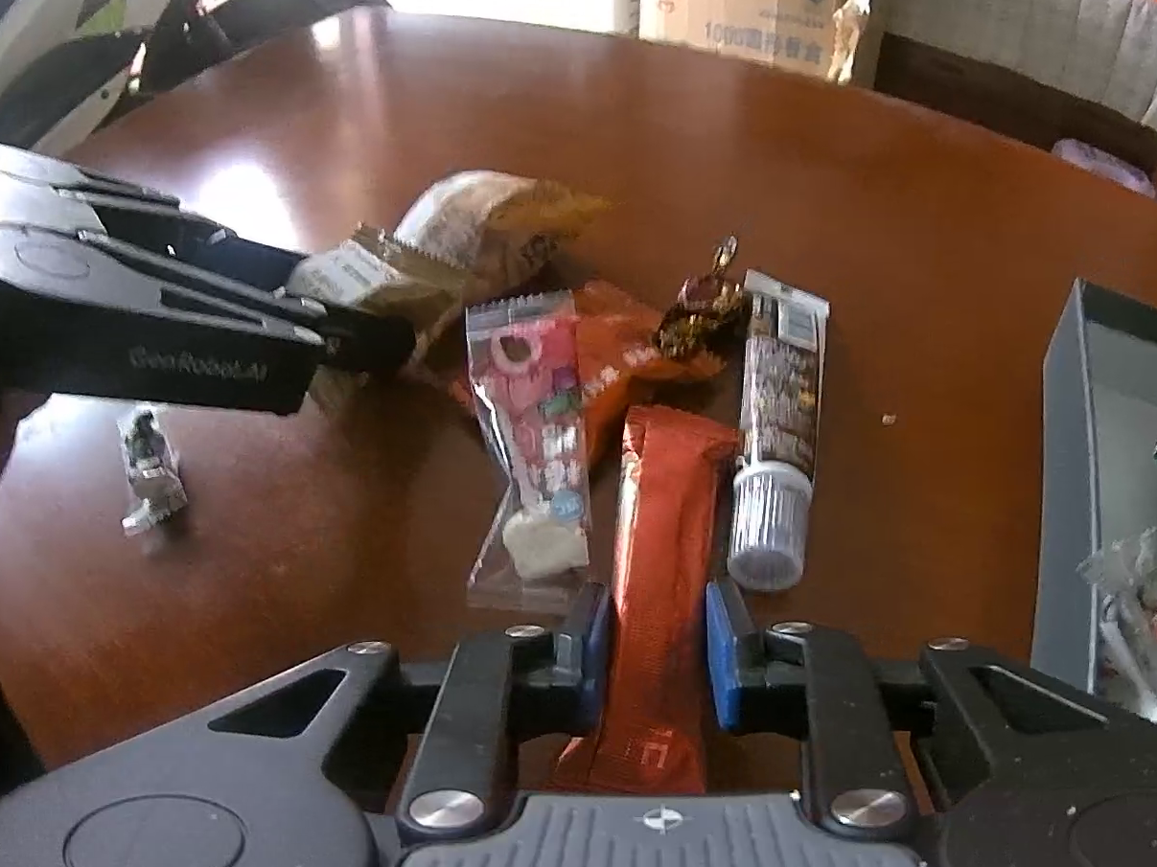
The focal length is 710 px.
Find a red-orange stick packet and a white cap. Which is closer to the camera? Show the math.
Red-orange stick packet: at (648, 741), depth ≈ 11.7 cm
White cap: at (771, 507), depth ≈ 18.3 cm
Comparison: 11.7 < 18.3
Closer: red-orange stick packet
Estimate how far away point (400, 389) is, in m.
0.234
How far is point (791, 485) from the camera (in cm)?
19.2
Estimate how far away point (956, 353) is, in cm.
26.1
